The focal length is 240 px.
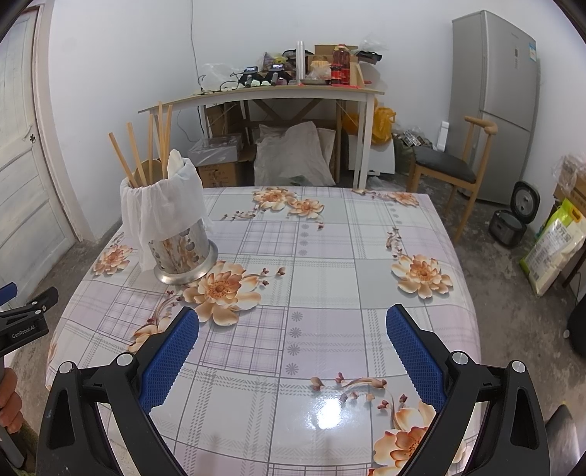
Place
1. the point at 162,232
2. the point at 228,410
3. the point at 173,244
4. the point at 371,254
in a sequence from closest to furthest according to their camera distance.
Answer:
the point at 228,410 < the point at 162,232 < the point at 173,244 < the point at 371,254

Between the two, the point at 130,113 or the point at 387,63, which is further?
the point at 387,63

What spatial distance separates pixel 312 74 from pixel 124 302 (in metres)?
1.62

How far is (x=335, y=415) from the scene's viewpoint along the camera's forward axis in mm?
187

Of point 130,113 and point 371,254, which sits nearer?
point 371,254

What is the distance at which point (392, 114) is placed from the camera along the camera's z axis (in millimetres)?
1572

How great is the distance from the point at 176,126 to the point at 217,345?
216.6 centimetres

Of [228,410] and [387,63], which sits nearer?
[228,410]

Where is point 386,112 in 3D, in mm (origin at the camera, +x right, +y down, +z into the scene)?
(736, -993, 1586)

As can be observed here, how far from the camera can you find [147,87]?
1.38 metres

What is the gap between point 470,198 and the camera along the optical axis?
0.93 metres

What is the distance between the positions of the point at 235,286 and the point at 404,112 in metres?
2.16

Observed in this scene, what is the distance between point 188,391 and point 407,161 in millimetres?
2019

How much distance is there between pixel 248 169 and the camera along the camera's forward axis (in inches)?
57.59

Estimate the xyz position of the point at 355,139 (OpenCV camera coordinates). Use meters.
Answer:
(0.478, -0.752, 1.665)

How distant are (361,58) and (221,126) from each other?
124.9 centimetres

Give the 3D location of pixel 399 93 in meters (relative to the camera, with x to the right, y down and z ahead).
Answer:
(0.940, -1.288, 1.674)

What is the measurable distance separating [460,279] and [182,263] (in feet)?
1.52

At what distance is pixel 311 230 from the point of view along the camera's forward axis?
440 mm

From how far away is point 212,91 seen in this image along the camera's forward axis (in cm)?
119.7

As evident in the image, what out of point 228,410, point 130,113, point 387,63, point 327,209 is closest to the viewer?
point 228,410

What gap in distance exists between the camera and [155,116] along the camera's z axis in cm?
101.0

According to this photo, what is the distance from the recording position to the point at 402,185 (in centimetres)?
168.0
